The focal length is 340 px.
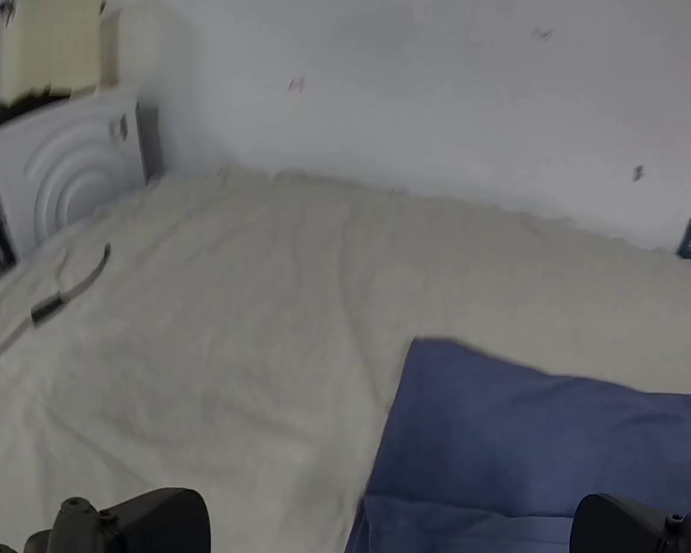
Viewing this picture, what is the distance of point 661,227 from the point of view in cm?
66.7

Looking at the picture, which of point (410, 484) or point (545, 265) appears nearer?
point (410, 484)

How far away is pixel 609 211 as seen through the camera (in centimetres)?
72.5

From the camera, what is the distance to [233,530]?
180 mm

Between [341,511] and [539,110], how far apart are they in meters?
0.914

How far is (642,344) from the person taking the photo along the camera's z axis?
1.049 feet

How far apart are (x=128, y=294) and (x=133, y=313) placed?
56 mm

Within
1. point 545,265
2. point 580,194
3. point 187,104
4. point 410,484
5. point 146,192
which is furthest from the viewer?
point 187,104

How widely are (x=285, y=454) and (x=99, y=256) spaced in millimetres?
549

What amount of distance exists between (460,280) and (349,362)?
0.708 ft

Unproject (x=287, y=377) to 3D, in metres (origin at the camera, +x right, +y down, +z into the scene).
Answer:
(-0.055, 0.090, 0.298)

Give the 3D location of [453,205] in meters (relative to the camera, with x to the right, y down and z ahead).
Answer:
(0.239, -0.166, 0.732)

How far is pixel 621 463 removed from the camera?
0.624 feet

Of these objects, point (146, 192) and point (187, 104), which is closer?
point (146, 192)

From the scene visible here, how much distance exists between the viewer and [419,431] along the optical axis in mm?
239

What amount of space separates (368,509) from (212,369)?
199 mm

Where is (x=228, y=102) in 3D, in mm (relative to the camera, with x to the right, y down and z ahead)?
(-397, -582, 1010)

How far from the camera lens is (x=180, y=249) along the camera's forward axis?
53.4 centimetres

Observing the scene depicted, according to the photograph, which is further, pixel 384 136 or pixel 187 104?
pixel 187 104

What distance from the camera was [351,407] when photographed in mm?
266

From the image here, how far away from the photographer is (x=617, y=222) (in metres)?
0.725

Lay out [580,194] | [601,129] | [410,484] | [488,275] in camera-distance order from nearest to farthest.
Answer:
1. [410,484]
2. [488,275]
3. [601,129]
4. [580,194]

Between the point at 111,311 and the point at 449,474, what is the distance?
0.449 meters
